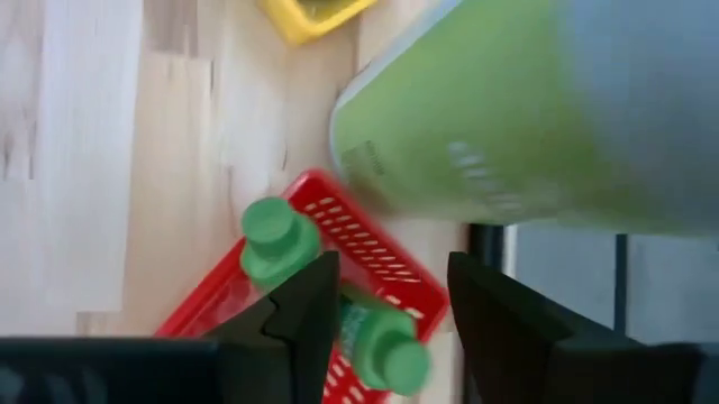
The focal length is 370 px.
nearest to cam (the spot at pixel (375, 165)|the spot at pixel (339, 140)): the spot at pixel (375, 165)
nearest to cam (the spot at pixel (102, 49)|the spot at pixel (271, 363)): the spot at pixel (271, 363)
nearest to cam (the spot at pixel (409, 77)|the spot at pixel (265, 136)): the spot at pixel (409, 77)
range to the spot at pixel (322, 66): 242mm
